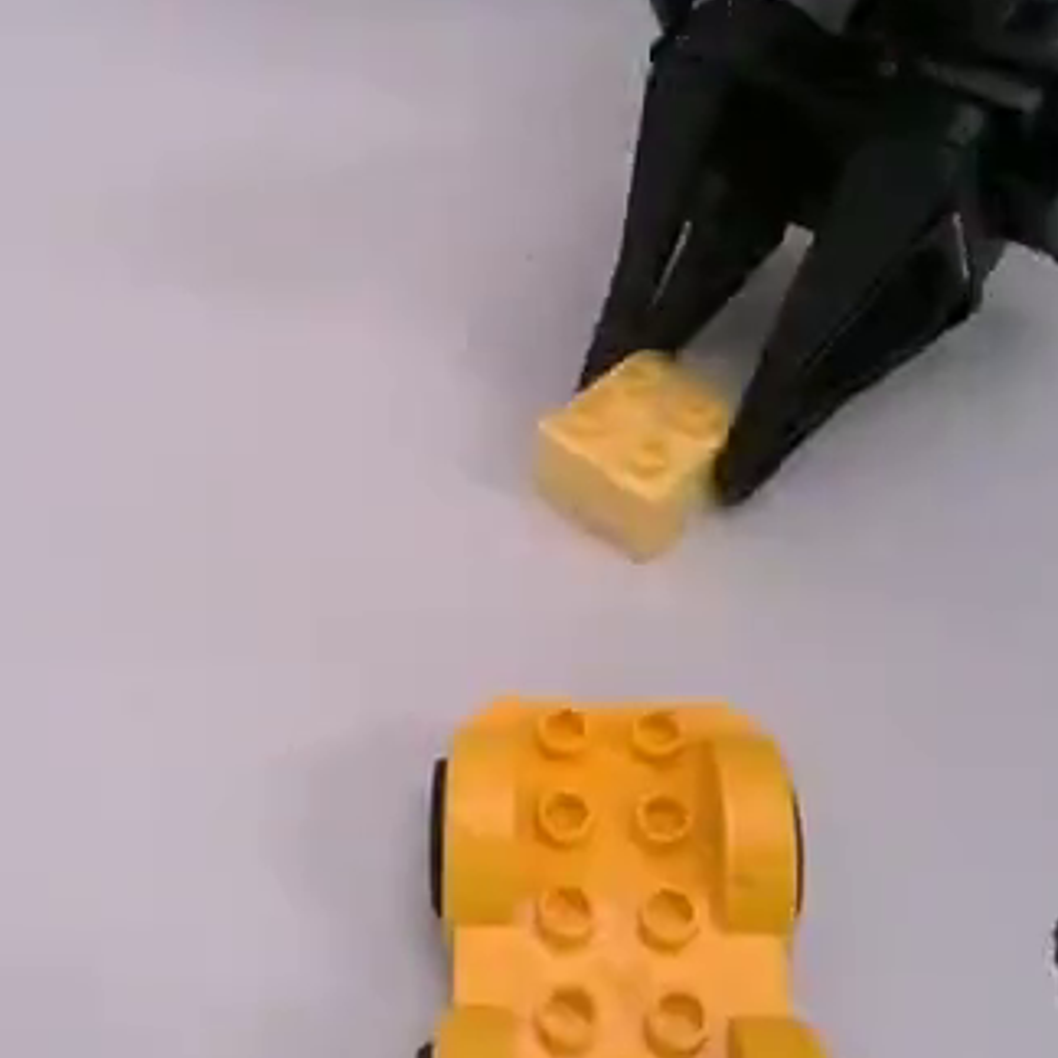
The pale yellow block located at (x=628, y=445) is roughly 1.4 in across.
